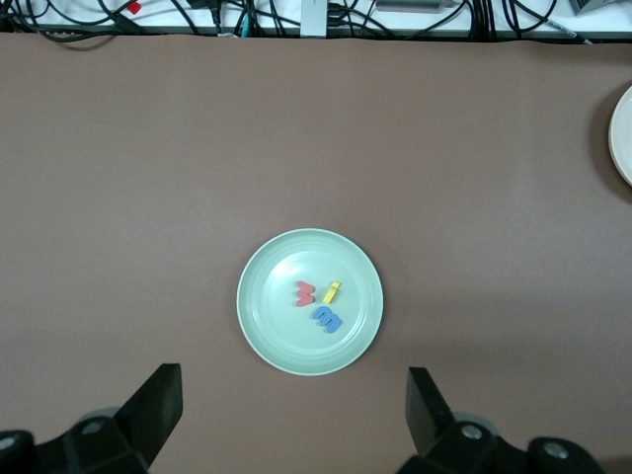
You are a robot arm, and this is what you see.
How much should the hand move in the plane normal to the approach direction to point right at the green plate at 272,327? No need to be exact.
Left 6 cm and down 9 cm.
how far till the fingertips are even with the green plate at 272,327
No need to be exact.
Roughly 37 cm.
